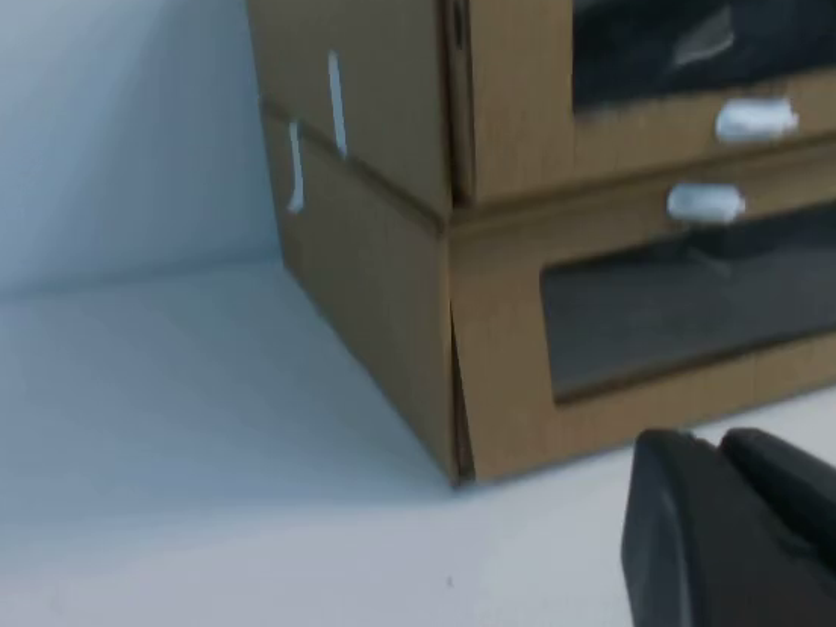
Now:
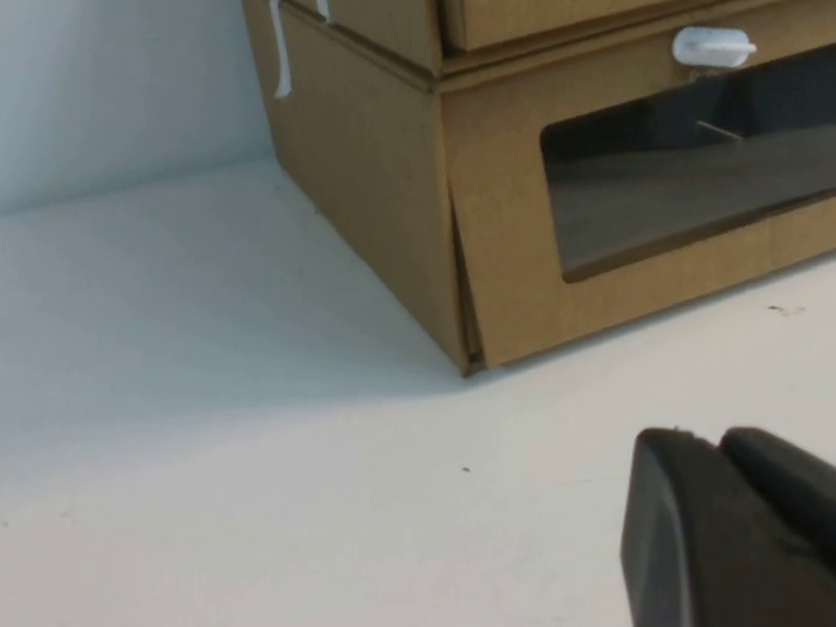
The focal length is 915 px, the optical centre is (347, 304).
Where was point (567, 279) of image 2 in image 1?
[557, 403]
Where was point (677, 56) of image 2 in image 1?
[671, 211]
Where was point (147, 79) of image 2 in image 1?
[165, 180]
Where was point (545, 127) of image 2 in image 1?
[546, 266]
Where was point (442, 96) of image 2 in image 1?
[451, 239]
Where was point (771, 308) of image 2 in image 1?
hidden
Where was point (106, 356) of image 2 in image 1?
[114, 454]
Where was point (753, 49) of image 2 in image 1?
[742, 207]
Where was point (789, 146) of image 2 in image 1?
[772, 290]
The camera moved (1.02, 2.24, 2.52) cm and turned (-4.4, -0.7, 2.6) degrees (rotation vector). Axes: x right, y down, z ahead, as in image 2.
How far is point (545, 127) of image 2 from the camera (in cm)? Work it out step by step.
In image 1: (546, 266)
Lens distortion: small
Without the rotation = (546, 266) rotated by (4.4, 0.7, -2.6) degrees = (556, 186)
Disparity in y = 186 - 127 = 59 px
Pixels from centre = 186 - 304 = -118 px
Depth = (focal length × move down - pixels from centre × move ahead) / disparity = (915 × 2.24 - (-118) × 2.52) / 59 = (2049.6 - (-297.36)) / 59 = 2346.96 / 59 = 39.8 cm
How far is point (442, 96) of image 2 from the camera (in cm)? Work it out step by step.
In image 1: (451, 239)
Lens distortion: small
Without the rotation = (451, 239) rotated by (4.4, 0.7, -2.6) degrees = (459, 163)
Disparity in y = 163 - 96 = 67 px
Pixels from centre = 163 - 304 = -141 px
Depth = (focal length × move down - pixels from centre × move ahead) / disparity = (915 × 2.24 - (-141) × 2.52) / 67 = (2049.6 - (-355.32)) / 67 = 2404.92 / 67 = 35.9 cm
